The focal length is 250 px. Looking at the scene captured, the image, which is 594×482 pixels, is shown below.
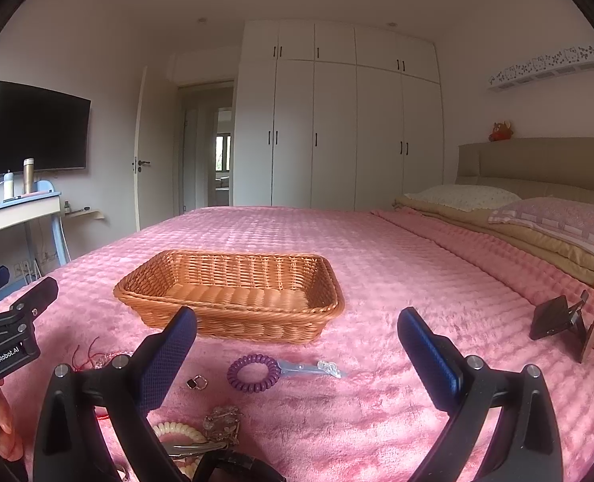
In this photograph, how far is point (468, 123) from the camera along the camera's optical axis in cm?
162.5

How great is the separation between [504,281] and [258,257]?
0.584m

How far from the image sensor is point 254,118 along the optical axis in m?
2.040

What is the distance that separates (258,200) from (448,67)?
8.096ft

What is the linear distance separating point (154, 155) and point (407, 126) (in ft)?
8.740

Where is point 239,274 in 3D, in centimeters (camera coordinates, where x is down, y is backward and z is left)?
(5.7, -41.4, 10.0)

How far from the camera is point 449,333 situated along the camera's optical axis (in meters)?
0.282

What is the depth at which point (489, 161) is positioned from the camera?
1254 millimetres

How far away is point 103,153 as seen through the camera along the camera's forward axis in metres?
1.507

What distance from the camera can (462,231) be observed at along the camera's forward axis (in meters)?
0.828

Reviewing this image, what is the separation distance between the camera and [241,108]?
2.009 metres

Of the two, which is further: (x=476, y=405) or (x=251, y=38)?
(x=251, y=38)

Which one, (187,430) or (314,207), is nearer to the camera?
(187,430)

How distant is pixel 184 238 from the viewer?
0.729 meters

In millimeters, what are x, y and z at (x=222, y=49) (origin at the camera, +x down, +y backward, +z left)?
(-2359, -2224, 915)

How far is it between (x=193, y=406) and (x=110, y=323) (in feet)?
0.645
